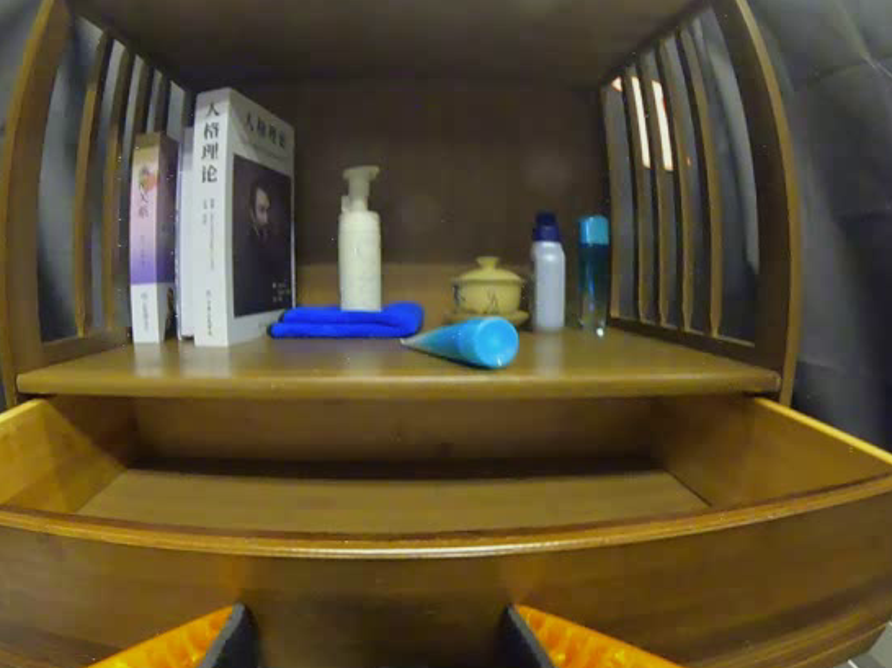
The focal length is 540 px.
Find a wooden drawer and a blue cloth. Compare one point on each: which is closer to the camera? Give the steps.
Wooden drawer: at (708, 580), depth ≈ 14.0 cm
Blue cloth: at (307, 322), depth ≈ 51.0 cm
Compare the depths: 14.0 < 51.0
Answer: wooden drawer
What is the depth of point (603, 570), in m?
0.138
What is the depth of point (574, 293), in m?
0.589
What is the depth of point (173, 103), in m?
0.557
